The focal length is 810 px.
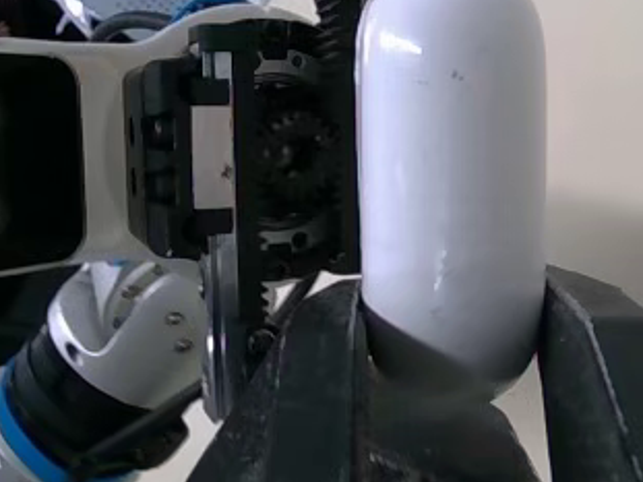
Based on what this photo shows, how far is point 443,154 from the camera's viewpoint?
8.3 cm

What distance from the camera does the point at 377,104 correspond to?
8.4 centimetres

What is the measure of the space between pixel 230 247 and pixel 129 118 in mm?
37

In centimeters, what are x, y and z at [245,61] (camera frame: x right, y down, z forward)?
(-1.5, -3.5, 15.4)

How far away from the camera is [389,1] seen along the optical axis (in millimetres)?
83

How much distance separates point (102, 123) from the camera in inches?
6.57

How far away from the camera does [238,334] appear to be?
0.15m

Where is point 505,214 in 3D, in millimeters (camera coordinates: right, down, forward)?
(20, -3, 85)

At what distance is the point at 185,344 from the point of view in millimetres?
264

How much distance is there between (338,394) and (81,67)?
115 millimetres

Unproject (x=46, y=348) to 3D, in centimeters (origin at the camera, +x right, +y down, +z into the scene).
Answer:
(-9.1, 3.6, 27.3)

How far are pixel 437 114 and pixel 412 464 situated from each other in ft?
0.13

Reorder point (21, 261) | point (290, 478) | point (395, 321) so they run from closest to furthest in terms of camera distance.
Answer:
1. point (290, 478)
2. point (395, 321)
3. point (21, 261)

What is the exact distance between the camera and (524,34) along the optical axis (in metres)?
0.08

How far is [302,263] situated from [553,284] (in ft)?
0.28

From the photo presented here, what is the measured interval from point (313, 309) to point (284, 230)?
0.08m

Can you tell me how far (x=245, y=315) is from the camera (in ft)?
0.51

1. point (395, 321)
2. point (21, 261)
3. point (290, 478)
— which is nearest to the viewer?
point (290, 478)

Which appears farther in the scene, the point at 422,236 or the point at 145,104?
the point at 145,104

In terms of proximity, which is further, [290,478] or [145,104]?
[145,104]

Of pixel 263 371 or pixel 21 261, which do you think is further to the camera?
pixel 21 261

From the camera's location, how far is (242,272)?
155 millimetres

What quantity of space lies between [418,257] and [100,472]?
226 mm
